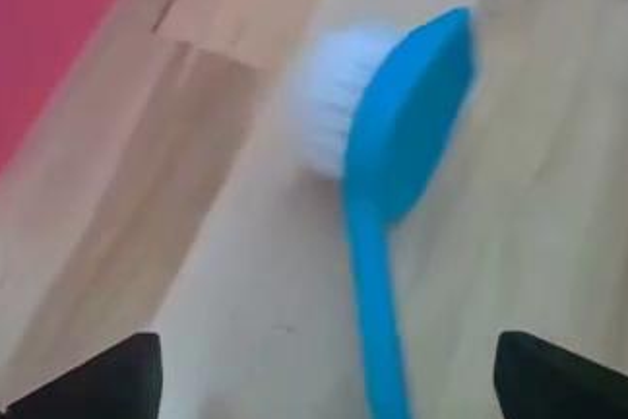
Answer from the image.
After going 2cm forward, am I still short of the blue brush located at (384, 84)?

Yes

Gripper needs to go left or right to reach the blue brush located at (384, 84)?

Right

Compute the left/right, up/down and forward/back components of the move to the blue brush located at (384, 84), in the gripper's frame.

Right by 1.2cm, up by 4.5cm, forward by 3.4cm

